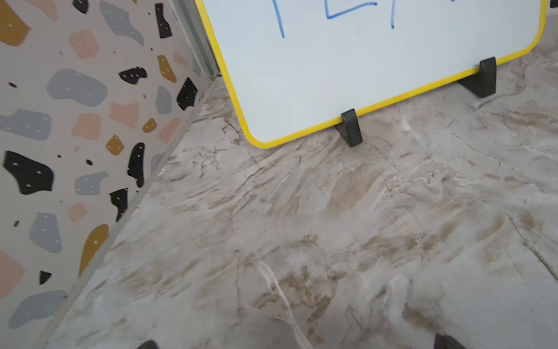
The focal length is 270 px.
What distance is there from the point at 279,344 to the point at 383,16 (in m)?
0.257

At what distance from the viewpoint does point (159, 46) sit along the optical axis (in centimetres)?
42.9

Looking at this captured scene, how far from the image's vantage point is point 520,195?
0.603 ft

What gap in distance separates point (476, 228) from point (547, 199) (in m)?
0.055

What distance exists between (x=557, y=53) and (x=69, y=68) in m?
0.516

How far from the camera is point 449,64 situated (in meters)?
0.256

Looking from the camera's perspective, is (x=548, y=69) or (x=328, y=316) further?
(x=548, y=69)

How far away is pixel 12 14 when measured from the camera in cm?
27.8

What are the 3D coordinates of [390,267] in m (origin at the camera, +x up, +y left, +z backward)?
(-0.060, -0.076, -0.176)

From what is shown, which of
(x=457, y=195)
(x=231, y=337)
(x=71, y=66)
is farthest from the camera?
(x=71, y=66)

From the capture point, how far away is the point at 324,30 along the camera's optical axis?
9.53 inches

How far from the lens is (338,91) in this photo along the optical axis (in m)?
0.258

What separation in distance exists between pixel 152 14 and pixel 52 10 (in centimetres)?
13.3

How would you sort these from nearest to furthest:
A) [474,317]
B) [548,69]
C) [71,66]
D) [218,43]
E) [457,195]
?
[474,317], [457,195], [218,43], [548,69], [71,66]

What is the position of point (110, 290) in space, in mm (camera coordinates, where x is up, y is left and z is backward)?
(-91, 138, -230)

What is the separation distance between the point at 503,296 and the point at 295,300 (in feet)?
0.415

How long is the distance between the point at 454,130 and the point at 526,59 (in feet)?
0.444

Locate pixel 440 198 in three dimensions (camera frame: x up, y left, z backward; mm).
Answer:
(-17, -125, -200)

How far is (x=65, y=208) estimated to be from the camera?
30.6 centimetres

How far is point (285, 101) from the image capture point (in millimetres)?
258

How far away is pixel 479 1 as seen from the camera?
0.241 metres

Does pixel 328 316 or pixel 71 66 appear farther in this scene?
pixel 71 66
